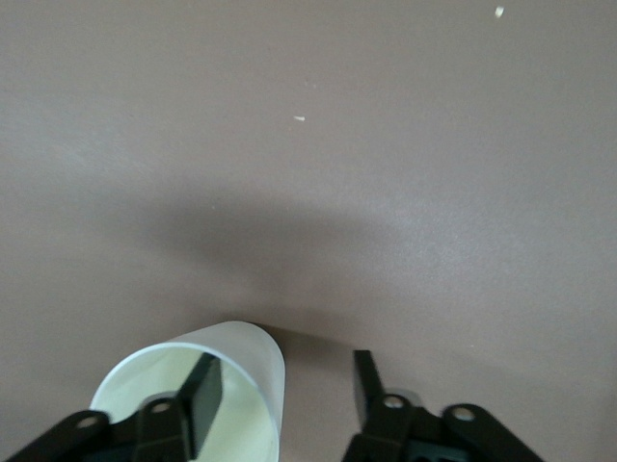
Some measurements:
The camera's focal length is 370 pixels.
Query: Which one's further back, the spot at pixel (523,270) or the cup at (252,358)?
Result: the spot at pixel (523,270)
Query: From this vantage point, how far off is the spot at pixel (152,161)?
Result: 22.5 cm
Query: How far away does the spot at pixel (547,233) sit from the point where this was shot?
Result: 20.6 cm
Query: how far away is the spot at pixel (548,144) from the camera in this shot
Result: 20.6 cm
